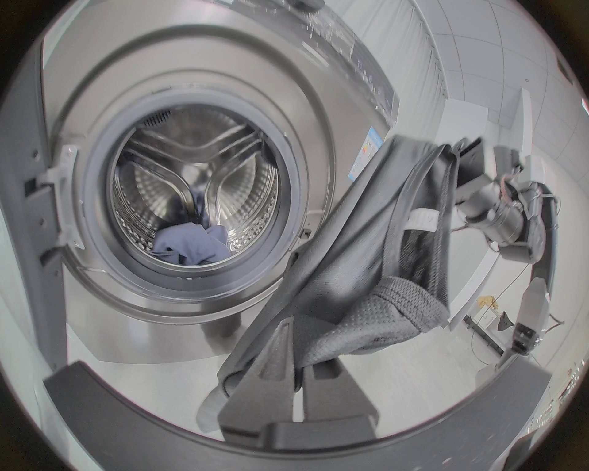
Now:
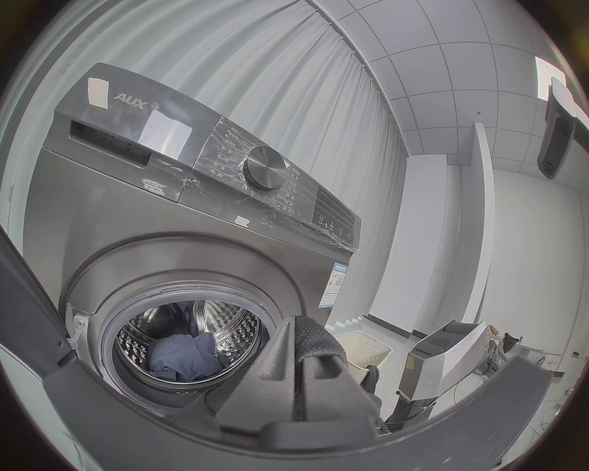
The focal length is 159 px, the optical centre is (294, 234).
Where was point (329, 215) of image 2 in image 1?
[367, 65]
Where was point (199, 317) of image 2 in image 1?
[211, 209]
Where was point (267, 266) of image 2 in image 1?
[297, 89]
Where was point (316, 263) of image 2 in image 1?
[352, 114]
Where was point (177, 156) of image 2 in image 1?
out of view
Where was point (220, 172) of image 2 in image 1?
out of view
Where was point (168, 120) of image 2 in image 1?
out of view
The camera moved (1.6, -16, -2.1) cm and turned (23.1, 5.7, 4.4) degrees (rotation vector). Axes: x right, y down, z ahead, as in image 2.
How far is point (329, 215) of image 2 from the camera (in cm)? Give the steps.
Match in image 1: (367, 65)
Lens distortion: too large to triangulate
Estimated depth ≈ 29.9 cm
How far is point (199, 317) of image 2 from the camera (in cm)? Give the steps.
Match in image 1: (211, 209)
Lens distortion: too large to triangulate
Estimated depth ≈ 43.1 cm
